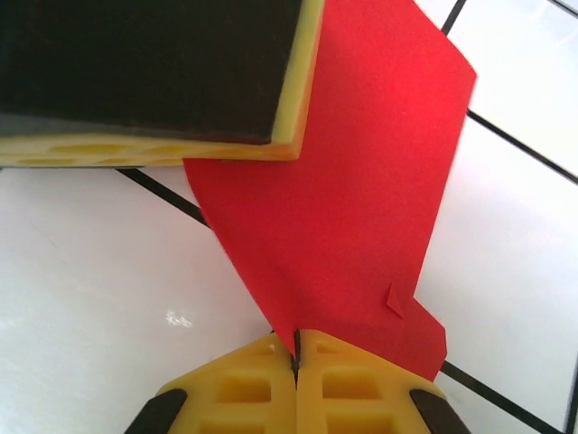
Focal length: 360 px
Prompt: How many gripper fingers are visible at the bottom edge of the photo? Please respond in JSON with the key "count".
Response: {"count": 2}

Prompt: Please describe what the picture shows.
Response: The picture shows a yellow gripper at the tip of an irregularly cut red sheet, which lies on a white tiled surface with dark lines beside a black-topped yellow block that partly overlaps it.

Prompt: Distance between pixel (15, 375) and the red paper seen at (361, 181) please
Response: 0.116 metres

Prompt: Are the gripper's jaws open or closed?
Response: Closed, with tips together

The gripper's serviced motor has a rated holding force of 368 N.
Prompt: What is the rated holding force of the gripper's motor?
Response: The rated holding force of the gripper's motor is 368 N.

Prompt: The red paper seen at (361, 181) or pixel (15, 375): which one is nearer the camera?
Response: pixel (15, 375)

